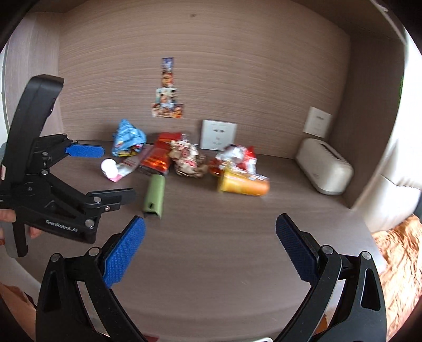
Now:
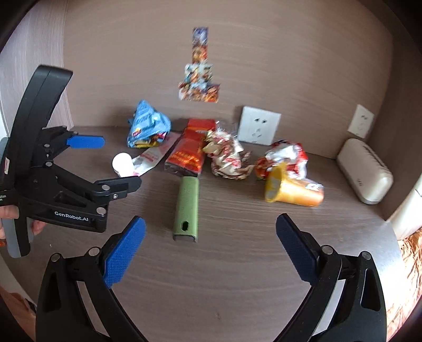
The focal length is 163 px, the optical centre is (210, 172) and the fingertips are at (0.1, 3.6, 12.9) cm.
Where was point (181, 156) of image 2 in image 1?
[151, 160]
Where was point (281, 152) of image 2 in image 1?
[229, 153]
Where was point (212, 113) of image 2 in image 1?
[179, 127]
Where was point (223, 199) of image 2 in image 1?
[184, 191]
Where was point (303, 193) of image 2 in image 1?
[249, 184]
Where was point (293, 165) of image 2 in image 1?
[241, 163]
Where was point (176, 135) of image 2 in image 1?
[150, 146]
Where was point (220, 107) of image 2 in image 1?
[185, 122]
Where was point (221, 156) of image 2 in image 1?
[181, 159]
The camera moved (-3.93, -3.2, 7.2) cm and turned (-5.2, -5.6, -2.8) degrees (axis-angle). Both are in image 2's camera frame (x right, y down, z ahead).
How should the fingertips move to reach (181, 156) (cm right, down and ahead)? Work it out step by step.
Match in image 1: (151, 160)
Lens distortion: small
Corrected for the turn = (151, 160) rotated by (5.2, 5.6, 2.8) degrees = (169, 143)
Parallax in y = 143 − 156 = -13 px
Pixels from centre = 143 − 172 = -29 px
Depth = (focal length × move down − pixels from centre × move ahead) / parallax = (163 × (-3.2) − (-29) × 7.2) / (-13) = (-521.6 − (-208.8)) / (-13) = -312.8 / (-13) = 24.1 cm
Right of the camera ≈ -4.4 cm
Down from the camera ≈ -2.5 cm
Offset = (right, down, depth) − fingertips = (-4.4, -2.5, 24.1) − (0.1, 3.6, 12.9) = (-4.5, -6.1, 11.2) cm
Between the fingers? no
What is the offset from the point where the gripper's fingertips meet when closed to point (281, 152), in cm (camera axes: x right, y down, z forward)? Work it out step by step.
Match in image 1: (229, 153)
Lens distortion: too large to triangulate
Depth by eye ≈ 23.5 cm
Right of the camera ≈ 11.0 cm
Down from the camera ≈ -3.2 cm
Offset = (right, down, depth) − fingertips = (11.0, -3.2, 23.5) − (0.1, 3.6, 12.9) = (10.9, -6.8, 10.6) cm
Between the fingers? no
